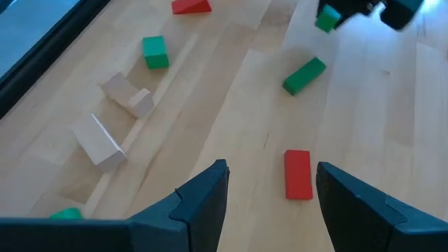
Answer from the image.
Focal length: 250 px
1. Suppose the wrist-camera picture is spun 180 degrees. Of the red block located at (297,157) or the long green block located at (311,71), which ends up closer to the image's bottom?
the long green block
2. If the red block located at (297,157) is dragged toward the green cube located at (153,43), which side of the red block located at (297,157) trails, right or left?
right
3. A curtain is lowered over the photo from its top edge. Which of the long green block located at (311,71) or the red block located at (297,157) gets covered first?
the long green block
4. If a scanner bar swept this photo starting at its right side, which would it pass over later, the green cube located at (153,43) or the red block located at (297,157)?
the green cube
